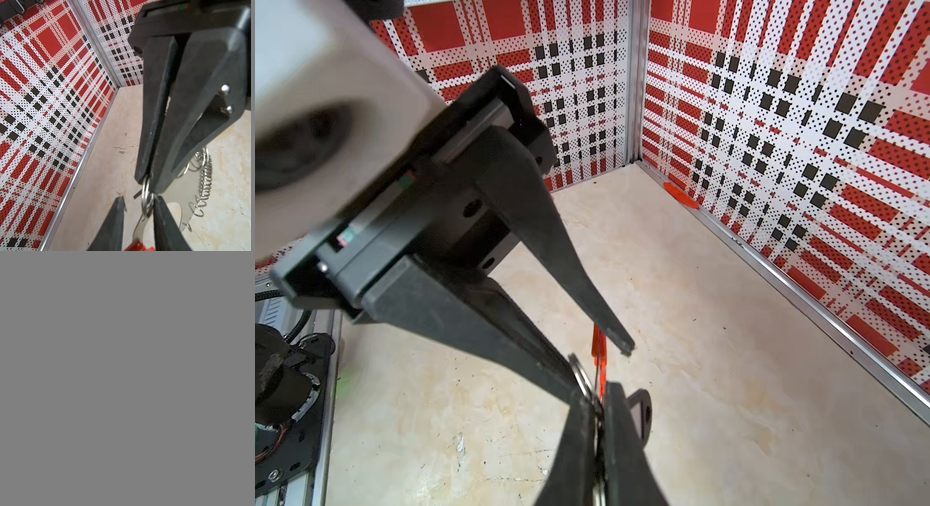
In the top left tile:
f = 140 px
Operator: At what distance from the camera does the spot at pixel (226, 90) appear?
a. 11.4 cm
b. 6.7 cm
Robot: b. 6.7 cm
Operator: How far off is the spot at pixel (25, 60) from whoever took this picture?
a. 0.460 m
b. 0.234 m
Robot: a. 0.460 m
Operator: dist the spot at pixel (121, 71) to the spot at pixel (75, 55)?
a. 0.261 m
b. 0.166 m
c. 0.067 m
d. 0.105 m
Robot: a. 0.261 m
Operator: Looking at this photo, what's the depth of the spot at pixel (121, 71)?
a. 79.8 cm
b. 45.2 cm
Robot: a. 79.8 cm
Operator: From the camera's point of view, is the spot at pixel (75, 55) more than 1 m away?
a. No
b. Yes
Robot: a. No
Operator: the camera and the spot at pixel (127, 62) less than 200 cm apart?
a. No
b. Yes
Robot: b. Yes
